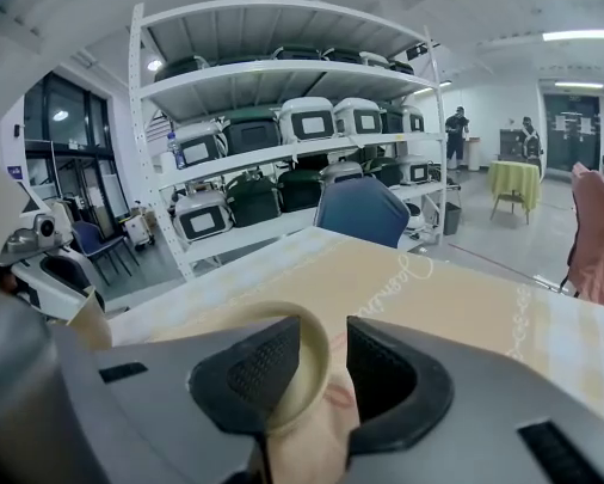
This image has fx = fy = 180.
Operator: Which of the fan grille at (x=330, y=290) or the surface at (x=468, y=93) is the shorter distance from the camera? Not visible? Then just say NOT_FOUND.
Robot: NOT_FOUND
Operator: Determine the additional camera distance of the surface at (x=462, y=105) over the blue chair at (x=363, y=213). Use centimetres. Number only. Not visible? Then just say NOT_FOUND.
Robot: 185.7
